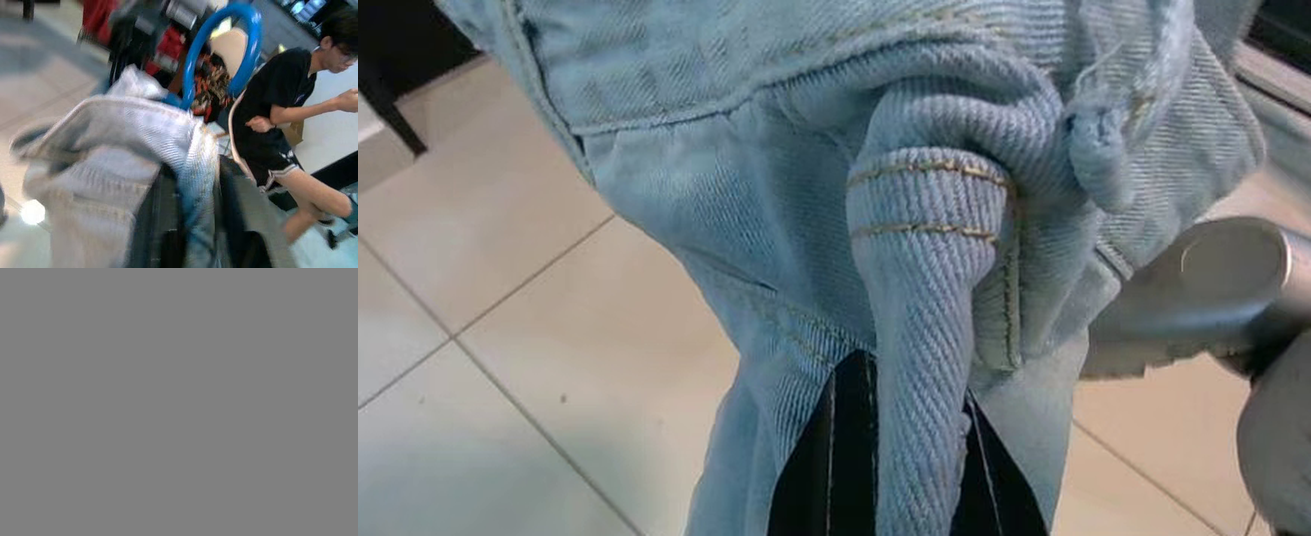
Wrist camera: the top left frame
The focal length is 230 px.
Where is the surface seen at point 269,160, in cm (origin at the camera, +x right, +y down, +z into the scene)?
(41.5, 13.6, 102.4)

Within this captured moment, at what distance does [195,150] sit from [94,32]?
2.812 ft

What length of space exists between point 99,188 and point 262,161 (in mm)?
1027

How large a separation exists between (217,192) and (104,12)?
852 millimetres

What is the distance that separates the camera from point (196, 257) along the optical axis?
0.075m

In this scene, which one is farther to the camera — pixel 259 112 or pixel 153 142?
pixel 259 112

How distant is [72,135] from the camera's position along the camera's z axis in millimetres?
126

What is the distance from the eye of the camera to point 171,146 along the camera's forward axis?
8.5 centimetres

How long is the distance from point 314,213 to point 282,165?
243 mm

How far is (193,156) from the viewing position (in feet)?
0.256

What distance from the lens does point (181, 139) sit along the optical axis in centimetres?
8.5

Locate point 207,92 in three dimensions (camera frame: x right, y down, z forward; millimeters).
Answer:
(145, -191, 1122)

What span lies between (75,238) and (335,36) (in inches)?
46.32

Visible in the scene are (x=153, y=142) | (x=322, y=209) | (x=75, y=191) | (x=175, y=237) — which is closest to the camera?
(x=175, y=237)

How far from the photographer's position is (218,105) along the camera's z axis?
1144mm

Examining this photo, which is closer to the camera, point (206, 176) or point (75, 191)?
point (206, 176)

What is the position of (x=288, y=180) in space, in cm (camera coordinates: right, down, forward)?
(47.4, 21.5, 96.9)

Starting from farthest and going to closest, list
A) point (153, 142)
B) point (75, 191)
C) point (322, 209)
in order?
point (322, 209) > point (75, 191) > point (153, 142)

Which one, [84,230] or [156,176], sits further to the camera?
[84,230]

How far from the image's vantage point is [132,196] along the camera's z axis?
10.8cm

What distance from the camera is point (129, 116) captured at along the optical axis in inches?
4.03

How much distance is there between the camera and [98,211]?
0.375 ft
